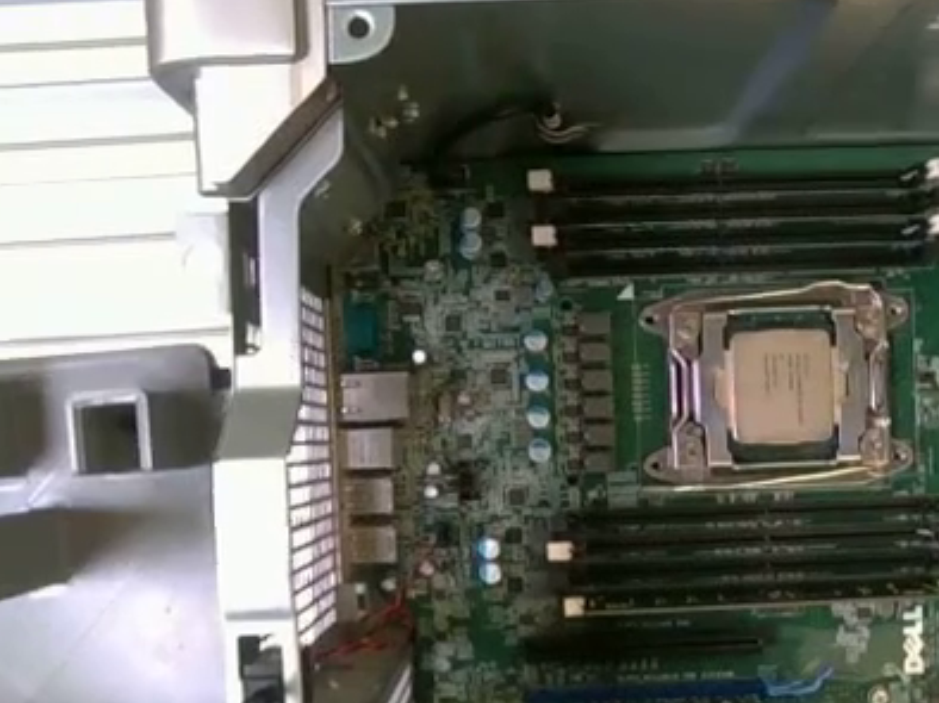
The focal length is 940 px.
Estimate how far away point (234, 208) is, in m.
0.224
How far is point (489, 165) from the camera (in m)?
0.357
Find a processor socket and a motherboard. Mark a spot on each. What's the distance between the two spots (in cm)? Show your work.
Processor socket: at (780, 372), depth ~ 35.1 cm
Motherboard: at (742, 449), depth ~ 35.5 cm
Gap across the image ~ 3.2 cm
Depth gap = 35.5 - 35.1 = 0.4 cm
Total distance = sqrt(gap across the image**2 + depth gap**2) = sqrt(3.2**2 + 0.4**2) = 3.2 cm
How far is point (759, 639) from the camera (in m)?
0.359
